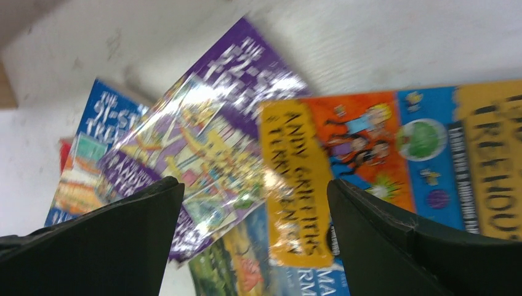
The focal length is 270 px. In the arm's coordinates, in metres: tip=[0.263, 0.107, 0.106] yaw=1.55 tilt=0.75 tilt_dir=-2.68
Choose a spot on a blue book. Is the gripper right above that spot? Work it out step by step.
Blue book: pixel (116, 106)
Spot straight below the gripper: (284, 157)
Offset right in the image: about -0.182 m
Offset up in the image: about 0.032 m
Image right, in the arm's axes = (cos(yaw), sin(yaw)) = (cos(1.55), sin(1.55)) = (0.021, 1.000)
Image up, in the arm's axes = (-sin(yaw), cos(yaw)) = (-1.000, 0.021)
Move = offset right * image right + offset up * image up = -0.182 * (0.021, 1.000) + 0.032 * (-1.000, 0.021) = (-0.036, -0.181) m
Goal = tip + move = (0.263, 0.107) + (-0.036, -0.181) = (0.227, -0.074) m
Distance to move = sqrt((-0.036)^2 + (-0.181)^2) = 0.185 m
Lined up (within 0.02 m)? 0.185 >= 0.02, so no
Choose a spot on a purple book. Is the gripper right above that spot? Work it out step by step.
Purple book: pixel (191, 143)
Spot straight below the gripper: (284, 157)
Offset right in the image: about -0.088 m
Offset up in the image: about 0.002 m
Image right, in the arm's axes = (cos(yaw), sin(yaw)) = (cos(1.55), sin(1.55)) = (0.021, 1.000)
Image up, in the arm's axes = (-sin(yaw), cos(yaw)) = (-1.000, 0.021)
Move = offset right * image right + offset up * image up = -0.088 * (0.021, 1.000) + 0.002 * (-1.000, 0.021) = (-0.004, -0.088) m
Goal = tip + move = (0.263, 0.107) + (-0.004, -0.088) = (0.259, 0.019) m
Distance to move = sqrt((-0.004)^2 + (-0.088)^2) = 0.088 m
Lined up (within 0.02 m)? 0.088 >= 0.02, so no
